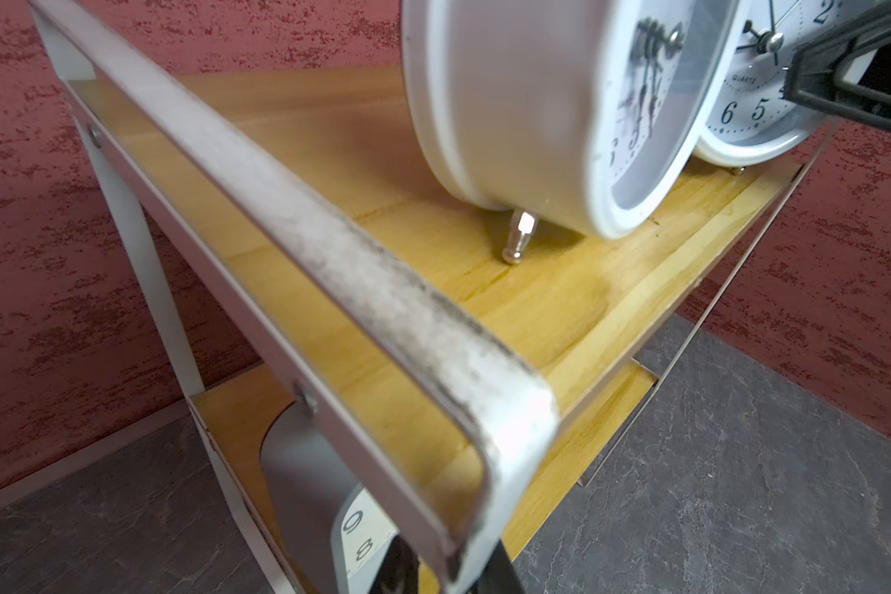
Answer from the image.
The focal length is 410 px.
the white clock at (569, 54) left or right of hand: Right
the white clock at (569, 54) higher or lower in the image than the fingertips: Higher
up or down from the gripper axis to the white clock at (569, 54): Up
